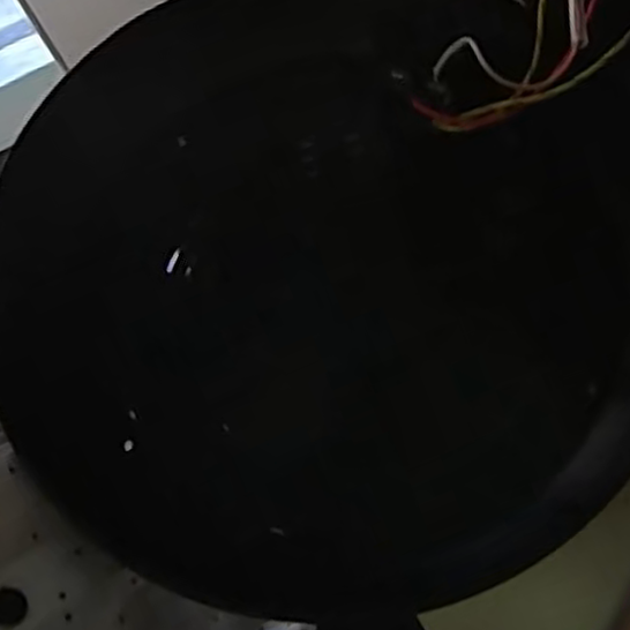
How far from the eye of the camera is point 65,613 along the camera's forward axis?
0.252m

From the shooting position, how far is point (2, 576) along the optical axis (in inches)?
9.84

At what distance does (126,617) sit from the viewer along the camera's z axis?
257mm

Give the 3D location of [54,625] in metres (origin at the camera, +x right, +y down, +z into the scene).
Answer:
(-0.083, 0.101, 0.247)

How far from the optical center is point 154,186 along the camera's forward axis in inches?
12.94

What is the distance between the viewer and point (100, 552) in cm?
27.3

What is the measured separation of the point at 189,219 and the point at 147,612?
0.516 ft

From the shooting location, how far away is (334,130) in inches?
13.03

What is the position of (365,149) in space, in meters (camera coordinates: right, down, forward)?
(0.023, -0.070, 0.330)

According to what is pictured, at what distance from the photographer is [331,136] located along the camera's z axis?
0.331m

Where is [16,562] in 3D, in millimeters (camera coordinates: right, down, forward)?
(-96, 82, 255)

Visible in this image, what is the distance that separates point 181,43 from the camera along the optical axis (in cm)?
32.6

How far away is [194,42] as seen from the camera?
32.7 cm
